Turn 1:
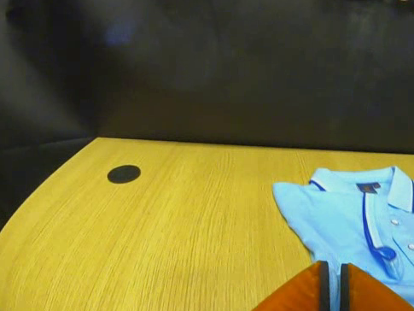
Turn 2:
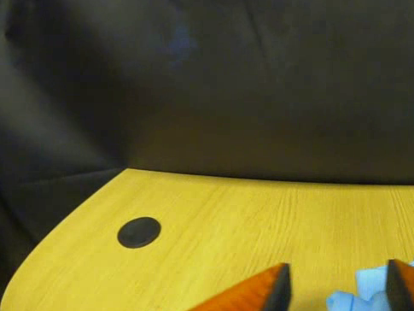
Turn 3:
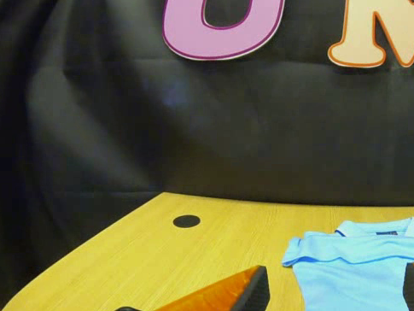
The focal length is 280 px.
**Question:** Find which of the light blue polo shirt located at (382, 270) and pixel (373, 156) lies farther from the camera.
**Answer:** Pixel (373, 156).

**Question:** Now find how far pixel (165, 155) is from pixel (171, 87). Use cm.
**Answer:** Roughly 17.8 cm.

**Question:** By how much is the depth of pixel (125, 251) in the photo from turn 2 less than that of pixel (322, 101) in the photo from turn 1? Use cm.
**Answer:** 16.4 cm.

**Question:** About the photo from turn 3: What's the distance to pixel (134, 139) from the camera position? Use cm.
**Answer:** Roughly 68.9 cm.

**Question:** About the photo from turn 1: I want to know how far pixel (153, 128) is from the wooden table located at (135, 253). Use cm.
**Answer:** Roughly 30.3 cm.

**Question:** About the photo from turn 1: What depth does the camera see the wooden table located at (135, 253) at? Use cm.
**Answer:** Roughly 26.7 cm.

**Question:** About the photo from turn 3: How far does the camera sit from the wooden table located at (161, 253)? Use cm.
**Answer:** Roughly 41.2 cm.

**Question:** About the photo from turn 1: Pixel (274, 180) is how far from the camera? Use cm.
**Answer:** Roughly 38.9 cm.

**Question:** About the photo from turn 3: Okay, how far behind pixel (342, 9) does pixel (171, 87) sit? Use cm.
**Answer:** Roughly 19.9 cm.

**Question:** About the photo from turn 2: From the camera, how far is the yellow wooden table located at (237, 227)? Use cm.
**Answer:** Roughly 25.6 cm.

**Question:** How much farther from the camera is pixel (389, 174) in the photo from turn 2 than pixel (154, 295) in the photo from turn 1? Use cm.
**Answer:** 3.7 cm.

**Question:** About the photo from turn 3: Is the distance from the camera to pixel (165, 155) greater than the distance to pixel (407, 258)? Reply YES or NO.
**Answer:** YES.

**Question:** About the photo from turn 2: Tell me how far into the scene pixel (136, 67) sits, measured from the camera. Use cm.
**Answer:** Roughly 34.1 cm.

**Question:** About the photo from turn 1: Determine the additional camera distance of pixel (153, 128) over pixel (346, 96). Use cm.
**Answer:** Roughly 11.4 cm.

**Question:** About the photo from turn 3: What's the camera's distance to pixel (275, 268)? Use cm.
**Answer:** Roughly 34.0 cm.

